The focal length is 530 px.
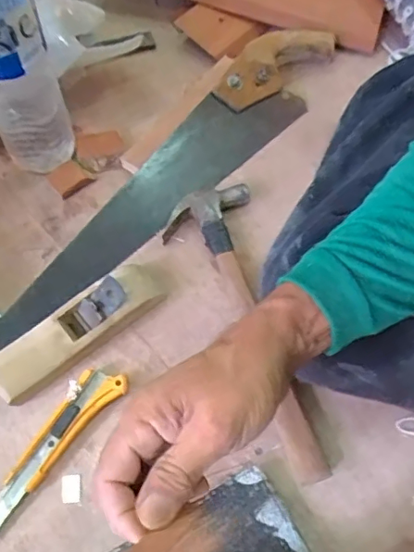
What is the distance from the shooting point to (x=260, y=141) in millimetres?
636

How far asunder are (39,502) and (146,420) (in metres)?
0.21

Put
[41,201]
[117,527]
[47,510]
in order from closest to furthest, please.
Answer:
[117,527], [47,510], [41,201]

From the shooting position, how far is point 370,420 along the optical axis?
500mm

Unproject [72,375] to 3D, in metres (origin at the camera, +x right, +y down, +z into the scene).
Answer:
(-0.128, 0.095, 0.499)

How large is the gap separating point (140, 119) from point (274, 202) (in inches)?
7.65

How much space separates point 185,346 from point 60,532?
0.20m

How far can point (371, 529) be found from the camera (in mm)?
454

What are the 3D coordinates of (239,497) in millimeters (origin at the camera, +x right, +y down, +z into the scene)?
(27, 187, 445)

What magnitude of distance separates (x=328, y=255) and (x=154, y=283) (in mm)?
220

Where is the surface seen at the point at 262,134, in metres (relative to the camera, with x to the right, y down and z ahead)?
(0.066, -0.168, 0.637)

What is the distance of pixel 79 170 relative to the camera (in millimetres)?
599

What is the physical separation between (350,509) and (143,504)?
0.24 metres

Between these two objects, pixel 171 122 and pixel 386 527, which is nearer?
pixel 386 527

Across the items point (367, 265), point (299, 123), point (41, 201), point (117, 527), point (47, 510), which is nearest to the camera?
point (117, 527)

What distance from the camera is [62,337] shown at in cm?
49.2

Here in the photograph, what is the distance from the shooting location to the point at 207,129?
0.61 meters

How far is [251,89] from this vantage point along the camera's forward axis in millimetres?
641

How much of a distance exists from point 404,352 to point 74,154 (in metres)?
0.41

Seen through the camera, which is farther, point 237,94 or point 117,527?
point 237,94

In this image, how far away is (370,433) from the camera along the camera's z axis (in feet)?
1.62

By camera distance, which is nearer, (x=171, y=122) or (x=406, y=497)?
(x=406, y=497)

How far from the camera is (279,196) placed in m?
0.60
